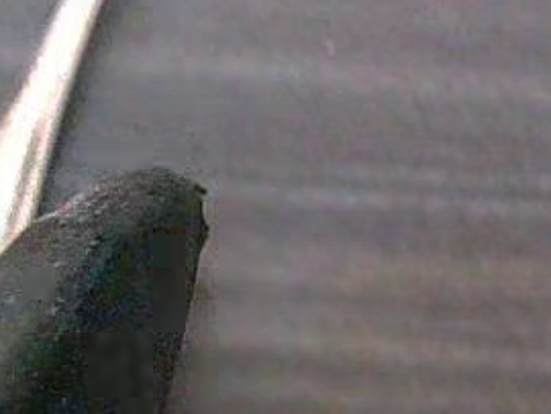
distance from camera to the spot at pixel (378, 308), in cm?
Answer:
10.3 cm
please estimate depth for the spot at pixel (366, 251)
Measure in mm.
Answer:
108 mm
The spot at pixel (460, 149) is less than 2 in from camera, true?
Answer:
no
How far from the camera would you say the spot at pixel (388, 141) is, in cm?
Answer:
12.0 cm
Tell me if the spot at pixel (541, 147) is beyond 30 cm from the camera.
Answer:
no
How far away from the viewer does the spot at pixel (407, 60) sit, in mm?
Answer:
131 mm
